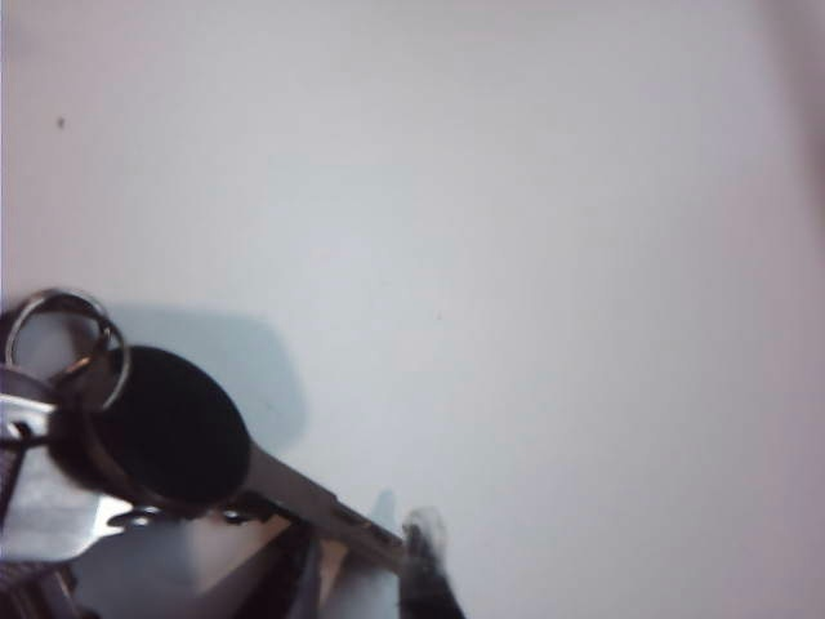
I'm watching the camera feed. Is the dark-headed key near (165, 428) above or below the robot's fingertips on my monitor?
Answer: Above.
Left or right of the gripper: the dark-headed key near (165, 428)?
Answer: Left.
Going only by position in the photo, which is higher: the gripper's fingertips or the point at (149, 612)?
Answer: The gripper's fingertips.
